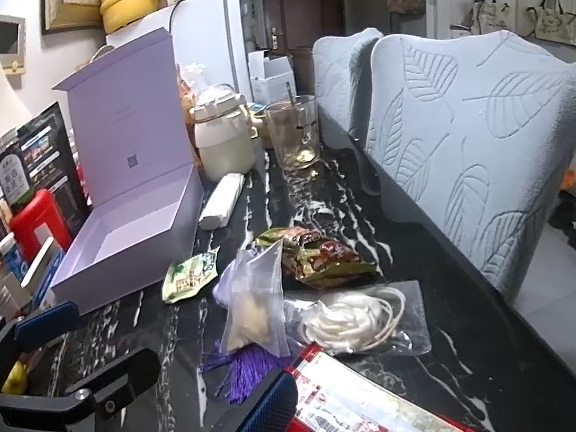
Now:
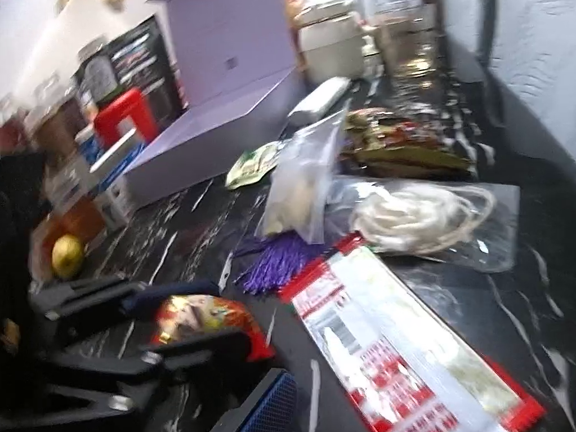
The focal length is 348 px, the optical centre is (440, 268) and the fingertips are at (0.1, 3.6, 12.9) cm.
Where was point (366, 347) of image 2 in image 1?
[354, 425]
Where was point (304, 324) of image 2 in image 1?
[299, 419]
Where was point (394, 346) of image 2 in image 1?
[373, 419]
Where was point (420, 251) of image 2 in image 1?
[363, 348]
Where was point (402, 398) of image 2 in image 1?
out of view
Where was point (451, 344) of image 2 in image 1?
[409, 409]
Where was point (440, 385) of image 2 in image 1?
out of view
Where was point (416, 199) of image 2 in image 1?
[350, 308]
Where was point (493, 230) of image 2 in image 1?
[409, 321]
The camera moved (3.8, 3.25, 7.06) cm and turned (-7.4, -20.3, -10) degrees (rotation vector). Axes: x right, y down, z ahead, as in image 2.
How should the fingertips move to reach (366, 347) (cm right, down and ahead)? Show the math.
Same point in image 1: (354, 425)
Lens distortion: too large to triangulate
Depth ≈ 14.6 cm
Right of the camera = (x − centre x) × depth / focal length = (366 − 440) × 14.6 / 348 = -3.1 cm
Down from the camera = (y − centre y) × depth / focal length = (347 − 268) × 14.6 / 348 = 3.3 cm
From the fingertips = (right, down, depth) − fingertips = (-3.1, 3.3, 14.6) − (0.1, 3.6, 12.9) = (-3.2, -0.3, 1.7) cm
Between the fingers? no
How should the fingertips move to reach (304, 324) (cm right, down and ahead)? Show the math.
Same point in image 1: (299, 419)
Lens distortion: too large to triangulate
Depth ≈ 16.0 cm
Right of the camera ≈ -6.7 cm
Down from the camera ≈ 2.7 cm
From the fingertips = (right, down, depth) − fingertips = (-6.7, 2.7, 16.0) − (0.1, 3.6, 12.9) = (-6.8, -0.9, 3.1) cm
Between the fingers? no
